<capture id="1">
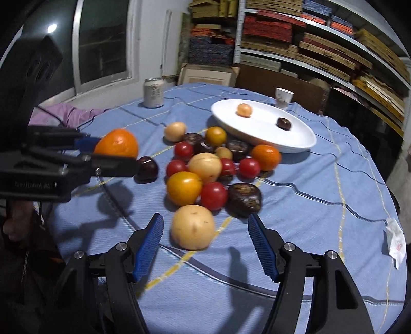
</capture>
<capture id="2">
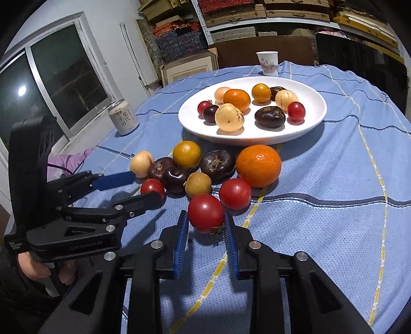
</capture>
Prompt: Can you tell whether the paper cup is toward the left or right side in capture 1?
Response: right

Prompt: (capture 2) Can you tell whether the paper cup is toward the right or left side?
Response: right

